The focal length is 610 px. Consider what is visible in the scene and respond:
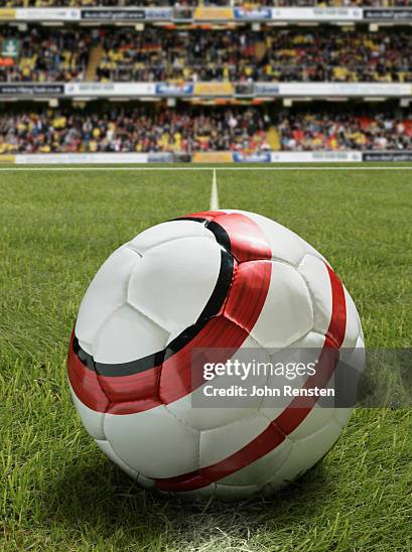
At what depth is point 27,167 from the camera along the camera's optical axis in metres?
19.6

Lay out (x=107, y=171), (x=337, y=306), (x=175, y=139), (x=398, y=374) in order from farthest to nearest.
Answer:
(x=175, y=139)
(x=107, y=171)
(x=398, y=374)
(x=337, y=306)

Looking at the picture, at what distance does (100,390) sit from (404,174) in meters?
15.3

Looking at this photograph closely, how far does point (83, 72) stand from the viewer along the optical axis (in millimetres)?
28828

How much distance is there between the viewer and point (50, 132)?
28.2m

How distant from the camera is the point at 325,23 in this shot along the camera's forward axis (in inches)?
1086

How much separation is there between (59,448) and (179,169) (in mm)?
17111

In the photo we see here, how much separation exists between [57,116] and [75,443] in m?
29.0

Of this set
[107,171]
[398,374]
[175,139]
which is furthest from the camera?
[175,139]

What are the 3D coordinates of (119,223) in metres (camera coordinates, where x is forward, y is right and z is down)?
(6.36, -0.90, -0.55)

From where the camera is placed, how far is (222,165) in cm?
2197

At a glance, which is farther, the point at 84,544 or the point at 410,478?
the point at 410,478

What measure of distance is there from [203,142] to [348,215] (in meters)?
20.7

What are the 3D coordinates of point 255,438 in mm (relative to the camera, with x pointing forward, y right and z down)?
(1362, 110, 362)

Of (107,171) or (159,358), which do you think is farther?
(107,171)

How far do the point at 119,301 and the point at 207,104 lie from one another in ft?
92.2

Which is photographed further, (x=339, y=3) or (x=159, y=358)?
(x=339, y=3)

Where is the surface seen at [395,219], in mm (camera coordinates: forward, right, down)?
(6986, 2172, -653)

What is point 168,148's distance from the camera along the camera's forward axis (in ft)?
89.1

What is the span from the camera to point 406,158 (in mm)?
24497

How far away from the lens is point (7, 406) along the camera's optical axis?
197cm

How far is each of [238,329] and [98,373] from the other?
0.35m

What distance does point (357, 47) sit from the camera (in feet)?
95.5
